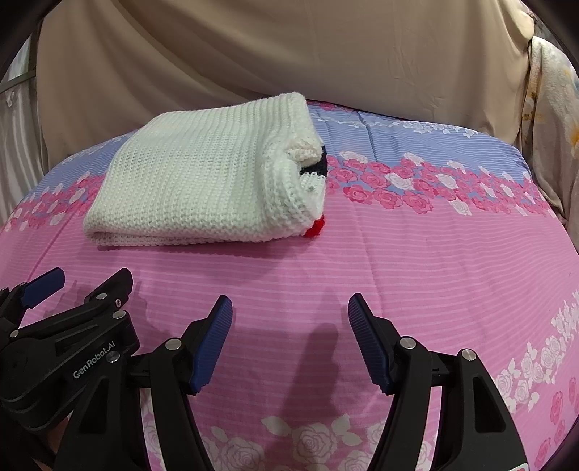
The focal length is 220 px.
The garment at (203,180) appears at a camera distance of 16 centimetres.
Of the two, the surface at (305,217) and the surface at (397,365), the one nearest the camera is the surface at (397,365).
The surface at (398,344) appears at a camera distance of 7 centimetres.
